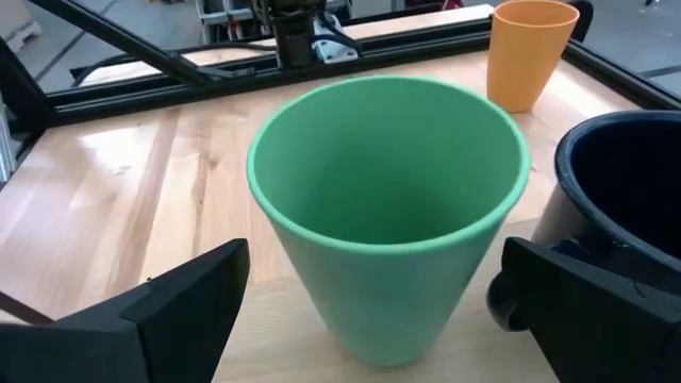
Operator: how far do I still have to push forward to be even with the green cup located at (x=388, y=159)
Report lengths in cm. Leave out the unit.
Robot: 5.5
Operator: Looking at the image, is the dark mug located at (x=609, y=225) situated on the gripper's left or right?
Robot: right
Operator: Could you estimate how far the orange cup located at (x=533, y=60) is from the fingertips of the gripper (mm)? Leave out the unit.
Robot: 338
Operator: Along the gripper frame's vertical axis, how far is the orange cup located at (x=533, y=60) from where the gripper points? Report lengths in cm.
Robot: 6.1 up
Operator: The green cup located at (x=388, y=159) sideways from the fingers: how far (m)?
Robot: 0.011 right
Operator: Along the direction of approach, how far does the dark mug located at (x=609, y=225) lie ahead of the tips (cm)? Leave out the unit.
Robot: 1.2
